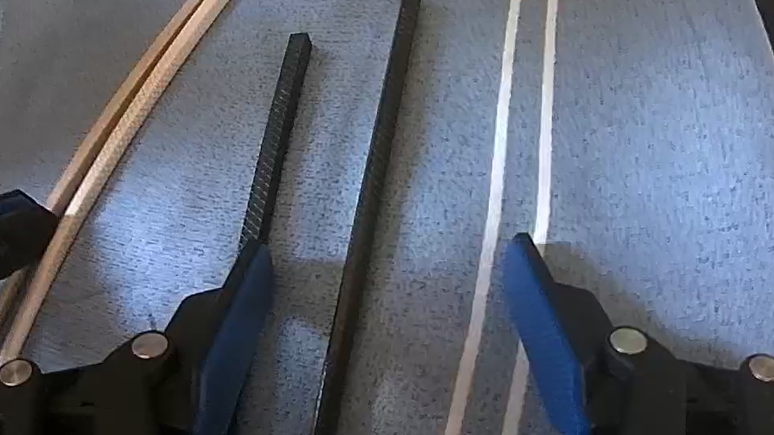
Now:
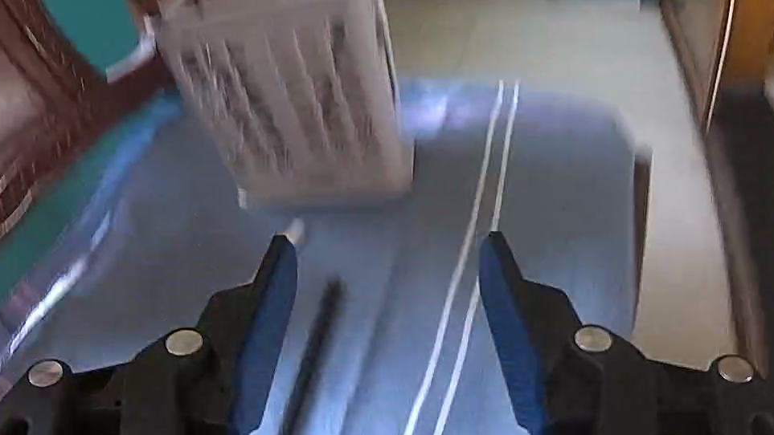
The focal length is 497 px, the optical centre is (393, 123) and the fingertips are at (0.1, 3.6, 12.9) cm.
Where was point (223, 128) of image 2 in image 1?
out of view
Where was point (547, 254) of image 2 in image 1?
out of view
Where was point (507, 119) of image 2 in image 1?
out of view
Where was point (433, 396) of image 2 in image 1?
[509, 214]
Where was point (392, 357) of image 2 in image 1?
[418, 162]
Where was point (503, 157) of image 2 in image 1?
out of view
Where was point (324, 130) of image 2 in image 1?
out of view
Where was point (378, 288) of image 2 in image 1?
[377, 47]
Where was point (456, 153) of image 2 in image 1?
out of view
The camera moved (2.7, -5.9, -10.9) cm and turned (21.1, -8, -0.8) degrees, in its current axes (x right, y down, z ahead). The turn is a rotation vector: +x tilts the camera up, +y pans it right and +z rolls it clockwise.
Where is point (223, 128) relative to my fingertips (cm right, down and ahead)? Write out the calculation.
Same point in image 1: out of view, so can't triangulate
Estimated depth ≈ 31.5 cm
Right of the camera ≈ -11.2 cm
Down from the camera ≈ 0.3 cm
Offset = (right, down, depth) - fingertips = (-11.2, 0.3, 31.5) - (0.1, 3.6, 12.9) = (-11.3, -3.3, 18.6) cm
Between the fingers? no
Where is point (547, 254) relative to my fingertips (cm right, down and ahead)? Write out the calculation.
Same point in image 1: out of view, so can't triangulate
Estimated depth ≈ 26.2 cm
Right of the camera ≈ 8.7 cm
Down from the camera ≈ 7.4 cm
Offset = (right, down, depth) - fingertips = (8.7, 7.4, 26.2) - (0.1, 3.6, 12.9) = (8.6, 3.8, 13.3) cm
Between the fingers? no
